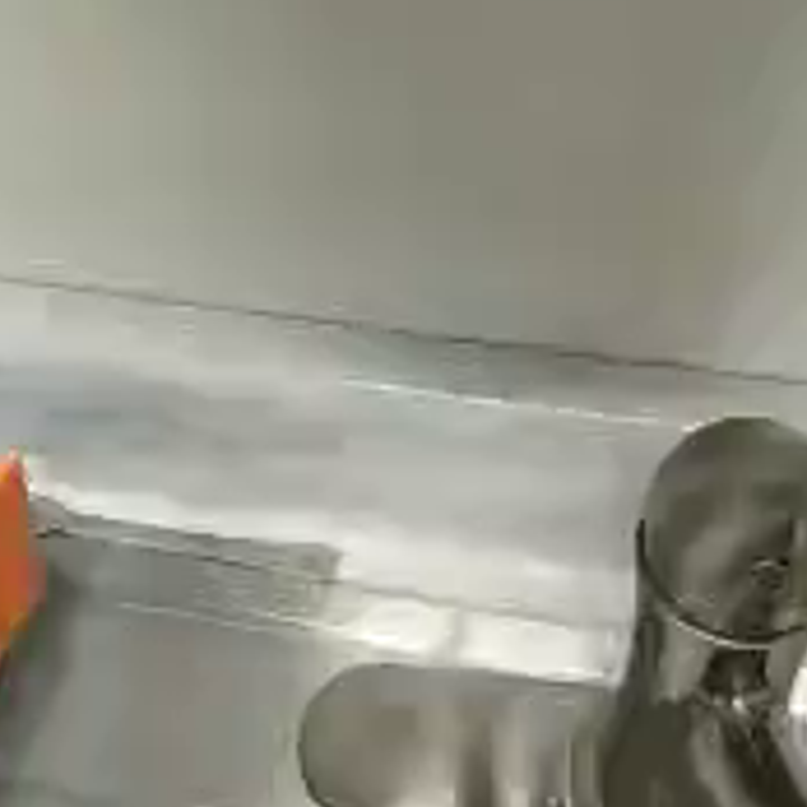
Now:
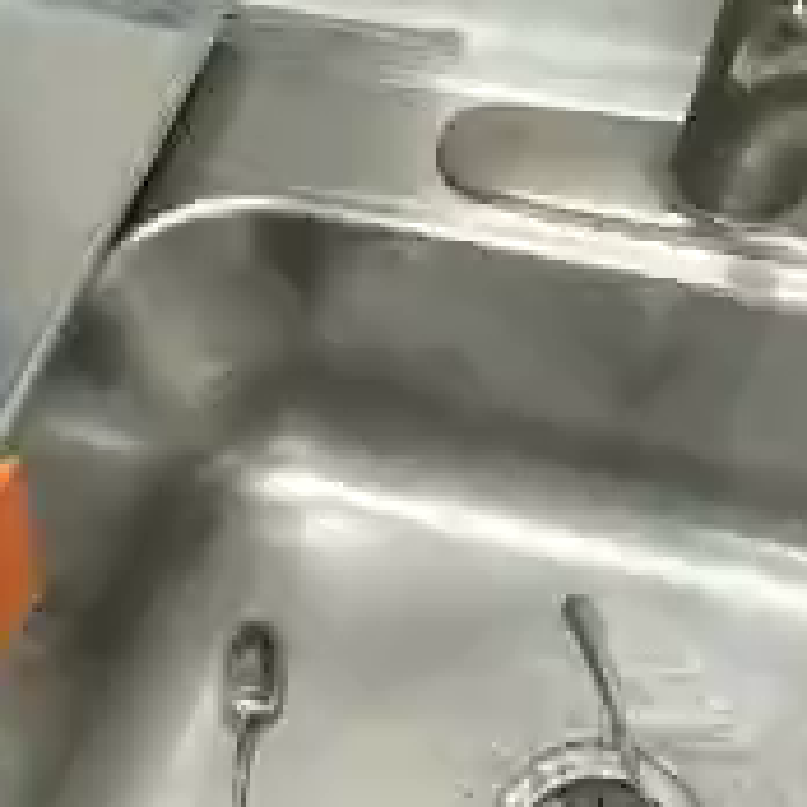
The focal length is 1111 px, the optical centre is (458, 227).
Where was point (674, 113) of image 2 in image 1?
[600, 667]
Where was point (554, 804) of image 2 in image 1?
out of view
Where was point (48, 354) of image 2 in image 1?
out of view
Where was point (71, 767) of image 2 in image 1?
out of view
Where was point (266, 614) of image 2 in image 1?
out of view
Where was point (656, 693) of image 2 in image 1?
out of view
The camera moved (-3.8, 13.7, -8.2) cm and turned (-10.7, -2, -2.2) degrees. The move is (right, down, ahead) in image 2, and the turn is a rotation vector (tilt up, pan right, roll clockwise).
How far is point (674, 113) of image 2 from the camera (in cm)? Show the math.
Match in image 1: (600, 667)
Lens distortion: small
Corrected for the turn = (600, 667) rotated by (10.7, 2, 2.2) degrees = (619, 448)
Disparity in y = 448 - 113 = 335 px
Pixels from centre = 448 - 227 = 221 px
Depth = (focal length * move down - pixels from centre * move ahead) / disparity = (1111 * 13.7 - 221 * (-8.2)) / 335 = (15220.7 - (-1812.2)) / 335 = 17032.9 / 335 = 50.8 cm
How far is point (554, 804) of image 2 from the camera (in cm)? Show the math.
Match in image 1: out of view, so can't triangulate
Estimated depth ≈ 54.2 cm
